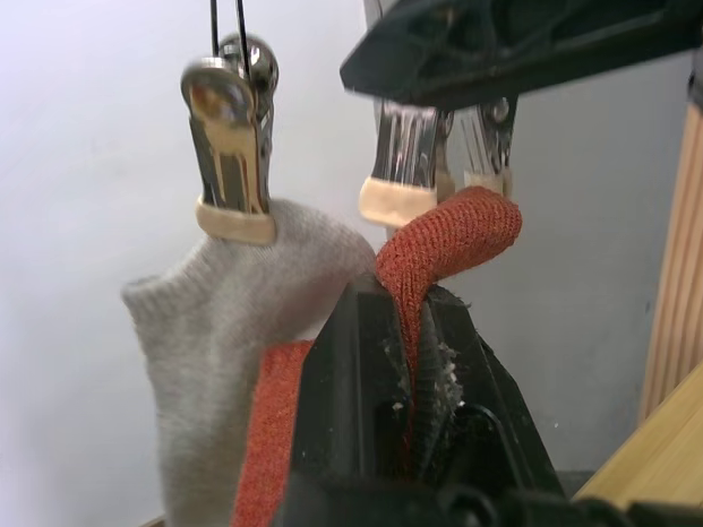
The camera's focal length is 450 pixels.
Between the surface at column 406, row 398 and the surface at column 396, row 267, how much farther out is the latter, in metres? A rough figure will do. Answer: 0.02 meters
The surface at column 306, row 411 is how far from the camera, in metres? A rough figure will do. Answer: 0.06 meters
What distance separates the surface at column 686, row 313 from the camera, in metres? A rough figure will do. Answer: 0.47 meters
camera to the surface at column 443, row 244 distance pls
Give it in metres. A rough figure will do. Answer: 0.09 meters
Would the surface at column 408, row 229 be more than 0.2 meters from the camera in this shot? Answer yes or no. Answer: no
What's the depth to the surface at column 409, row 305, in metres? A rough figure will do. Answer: 0.08 meters
